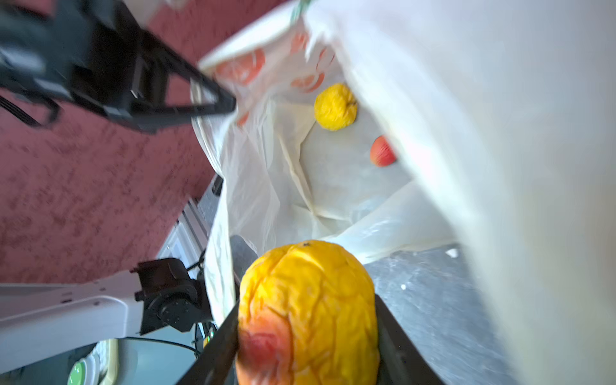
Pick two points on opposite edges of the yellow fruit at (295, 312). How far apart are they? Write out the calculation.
Actual size ≈ 4.7 cm
Opposite edges: (238, 312), (375, 312)
Apparent size = 375 − 238 = 137 px
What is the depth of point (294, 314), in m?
0.067
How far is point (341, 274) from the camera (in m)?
0.077
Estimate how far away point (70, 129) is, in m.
0.406
